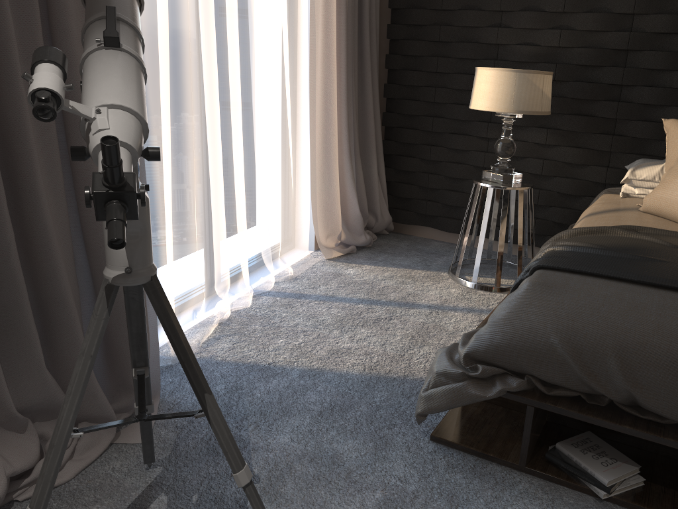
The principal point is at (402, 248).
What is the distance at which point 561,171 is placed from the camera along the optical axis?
3776 millimetres

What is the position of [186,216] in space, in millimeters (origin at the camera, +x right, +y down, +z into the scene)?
(-905, -135, 2434)

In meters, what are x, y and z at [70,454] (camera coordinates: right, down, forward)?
(-0.98, 0.60, 1.71)

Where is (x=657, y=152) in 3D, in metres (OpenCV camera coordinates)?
(1.53, -0.58, 3.51)

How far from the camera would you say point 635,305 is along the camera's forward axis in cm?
176

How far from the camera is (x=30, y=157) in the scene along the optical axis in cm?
152

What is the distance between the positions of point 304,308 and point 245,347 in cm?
50

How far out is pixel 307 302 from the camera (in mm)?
3048

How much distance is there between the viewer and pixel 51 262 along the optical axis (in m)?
1.60

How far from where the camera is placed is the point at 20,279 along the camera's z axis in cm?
154

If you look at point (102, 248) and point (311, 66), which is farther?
point (311, 66)

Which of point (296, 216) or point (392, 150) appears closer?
point (296, 216)

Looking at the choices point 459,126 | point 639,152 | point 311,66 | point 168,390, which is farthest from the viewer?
point 459,126

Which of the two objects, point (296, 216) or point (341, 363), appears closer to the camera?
point (341, 363)

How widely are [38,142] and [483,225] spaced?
7.53 feet

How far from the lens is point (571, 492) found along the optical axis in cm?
177

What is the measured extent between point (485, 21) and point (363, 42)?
0.81m

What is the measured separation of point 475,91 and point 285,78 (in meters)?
1.04

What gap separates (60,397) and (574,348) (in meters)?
1.51

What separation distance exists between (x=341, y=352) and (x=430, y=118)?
209cm

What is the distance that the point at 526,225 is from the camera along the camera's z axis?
3.63 meters

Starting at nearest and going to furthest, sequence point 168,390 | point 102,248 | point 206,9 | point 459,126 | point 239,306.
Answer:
point 102,248
point 168,390
point 206,9
point 239,306
point 459,126

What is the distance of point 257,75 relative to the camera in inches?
107
